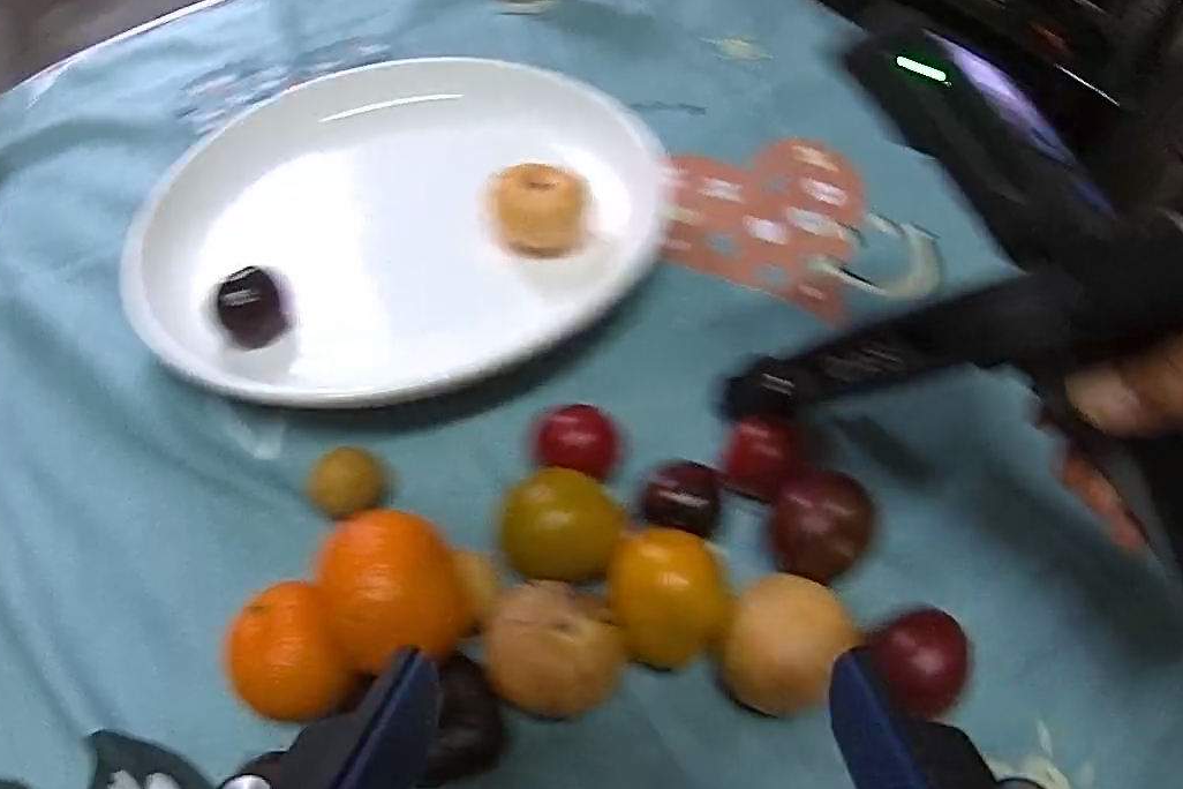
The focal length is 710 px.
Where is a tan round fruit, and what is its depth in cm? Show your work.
Pixel: (788, 632)
Endpoints: (748, 707), (820, 584)
Size in pixels = sqrt((820 - 748)^2 + (707 - 584)^2) = 143 px
Actual size: about 4.4 cm
Depth = focal length * actual size / size in pixels = 710 * 4.4 / 143 = 21.8 cm
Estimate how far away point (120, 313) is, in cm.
27.3
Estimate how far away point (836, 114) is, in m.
0.404
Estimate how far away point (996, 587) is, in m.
0.251
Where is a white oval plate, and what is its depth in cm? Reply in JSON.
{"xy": [352, 183], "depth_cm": 32.7}
